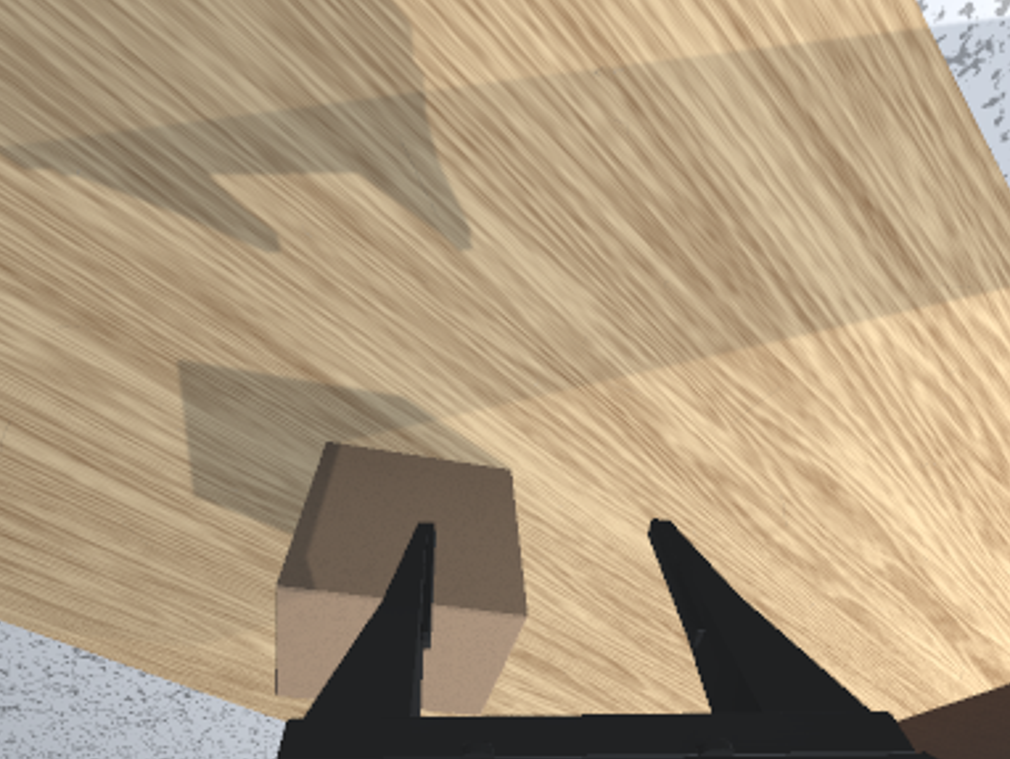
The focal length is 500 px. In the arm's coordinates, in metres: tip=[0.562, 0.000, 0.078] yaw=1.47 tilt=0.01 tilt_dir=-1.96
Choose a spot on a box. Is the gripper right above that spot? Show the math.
Box: at (363, 556)
Spot straight below the gripper: (515, 366)
Error right in the picture ~ -0.050 m
Error up in the picture ~ -0.038 m
Picture right, in the arm's axes = (cos(yaw), sin(yaw)) = (cos(1.47), sin(1.47)) = (0.101, 0.995)
Picture up, in the arm's axes = (-sin(yaw), cos(yaw)) = (-0.995, 0.101)
Move = error right * picture right + error up * picture up = -0.050 * (0.101, 0.995) + (-0.038) * (-0.995, 0.101) = (0.033, -0.054) m
New position = tip + move = (0.562, 0.000) + (0.033, -0.054) = (0.595, -0.054) m
Distance to move = sqrt(0.033**2 + (-0.054)**2) = 0.063 m
Lined up (within 0.02 m)? 0.063 >= 0.02, so no
